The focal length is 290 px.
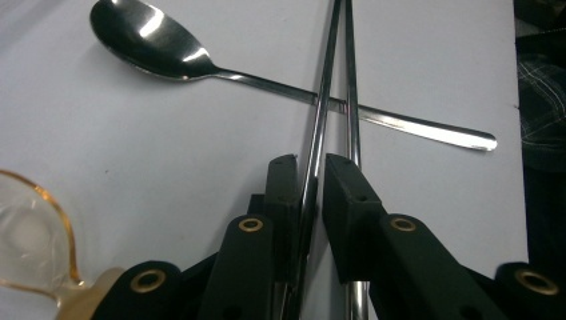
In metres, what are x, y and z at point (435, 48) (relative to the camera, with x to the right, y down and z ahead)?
(0.086, -0.063, 0.162)

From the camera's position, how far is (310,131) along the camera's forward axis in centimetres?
12.9

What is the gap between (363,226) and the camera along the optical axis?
72 mm

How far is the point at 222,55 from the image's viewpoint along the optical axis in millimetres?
142

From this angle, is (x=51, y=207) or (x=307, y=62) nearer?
(x=51, y=207)

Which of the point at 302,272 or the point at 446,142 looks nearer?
the point at 302,272

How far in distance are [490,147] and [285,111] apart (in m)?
0.097

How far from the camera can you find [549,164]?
212 millimetres

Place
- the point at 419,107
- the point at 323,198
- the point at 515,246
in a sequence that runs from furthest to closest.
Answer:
the point at 419,107, the point at 515,246, the point at 323,198

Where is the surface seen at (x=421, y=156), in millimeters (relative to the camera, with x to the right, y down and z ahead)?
(62, -1, 129)

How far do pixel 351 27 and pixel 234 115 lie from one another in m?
0.087

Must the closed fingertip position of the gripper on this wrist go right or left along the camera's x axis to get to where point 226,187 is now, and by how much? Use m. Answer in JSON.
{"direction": "left", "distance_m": 0.032}

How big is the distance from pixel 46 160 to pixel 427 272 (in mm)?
132

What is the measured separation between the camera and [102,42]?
11.5 cm

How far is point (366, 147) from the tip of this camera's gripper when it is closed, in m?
0.034

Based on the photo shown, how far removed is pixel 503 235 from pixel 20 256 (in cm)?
17.7

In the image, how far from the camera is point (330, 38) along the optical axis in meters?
0.155

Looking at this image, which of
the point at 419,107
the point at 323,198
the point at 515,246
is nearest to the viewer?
the point at 323,198

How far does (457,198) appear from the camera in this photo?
0.122 meters

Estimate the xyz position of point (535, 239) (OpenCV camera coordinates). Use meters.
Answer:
(0.166, 0.052, 0.189)

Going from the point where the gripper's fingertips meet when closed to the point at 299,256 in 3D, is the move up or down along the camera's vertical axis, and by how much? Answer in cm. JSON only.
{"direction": "down", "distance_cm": 2.5}

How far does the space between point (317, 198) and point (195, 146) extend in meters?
0.055

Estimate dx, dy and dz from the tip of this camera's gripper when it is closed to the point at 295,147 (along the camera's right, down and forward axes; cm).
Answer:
(-0.4, -1.3, 1.1)

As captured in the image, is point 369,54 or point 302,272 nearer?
point 302,272

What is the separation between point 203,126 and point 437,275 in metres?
0.101

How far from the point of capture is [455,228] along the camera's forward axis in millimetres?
115

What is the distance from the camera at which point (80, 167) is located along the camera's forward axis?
11.0 cm
